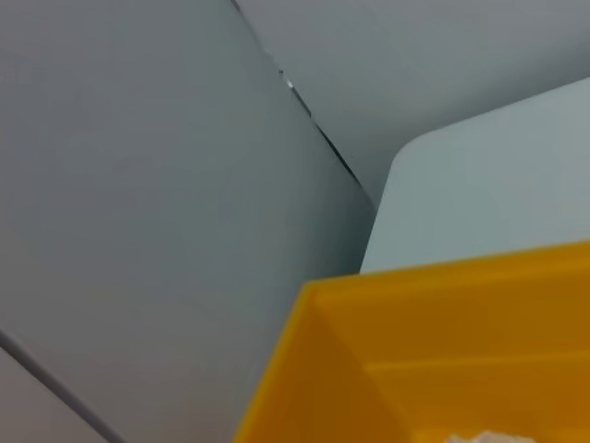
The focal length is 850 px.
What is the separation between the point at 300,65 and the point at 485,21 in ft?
0.509

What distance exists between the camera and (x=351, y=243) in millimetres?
733

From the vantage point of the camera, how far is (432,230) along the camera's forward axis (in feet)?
2.033

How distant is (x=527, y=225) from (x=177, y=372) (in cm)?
25.0

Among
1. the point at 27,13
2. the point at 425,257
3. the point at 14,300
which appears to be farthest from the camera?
the point at 425,257

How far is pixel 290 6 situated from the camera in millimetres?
690

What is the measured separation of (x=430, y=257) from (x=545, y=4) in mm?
216

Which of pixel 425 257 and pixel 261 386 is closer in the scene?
pixel 261 386

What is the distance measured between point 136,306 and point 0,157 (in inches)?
4.20

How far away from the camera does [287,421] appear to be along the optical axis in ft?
1.325

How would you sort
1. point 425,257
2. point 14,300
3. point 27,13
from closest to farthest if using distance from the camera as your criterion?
point 14,300
point 27,13
point 425,257

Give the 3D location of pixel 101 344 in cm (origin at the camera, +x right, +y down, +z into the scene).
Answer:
(-9.9, 6.3, 43.5)

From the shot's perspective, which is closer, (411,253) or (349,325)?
(349,325)

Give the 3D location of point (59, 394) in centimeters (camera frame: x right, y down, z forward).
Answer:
(-11.1, 8.2, 40.2)

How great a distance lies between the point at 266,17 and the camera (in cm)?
70.1

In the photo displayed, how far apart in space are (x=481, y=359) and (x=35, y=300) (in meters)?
0.216

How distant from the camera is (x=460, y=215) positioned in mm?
614

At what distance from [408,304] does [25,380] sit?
0.591ft

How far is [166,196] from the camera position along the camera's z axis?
0.525 meters

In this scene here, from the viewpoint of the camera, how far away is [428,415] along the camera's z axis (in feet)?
1.530

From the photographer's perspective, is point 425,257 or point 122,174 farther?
point 425,257

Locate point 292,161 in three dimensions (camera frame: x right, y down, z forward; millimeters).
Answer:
(-2, -48, 691)

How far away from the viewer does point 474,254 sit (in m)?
0.573
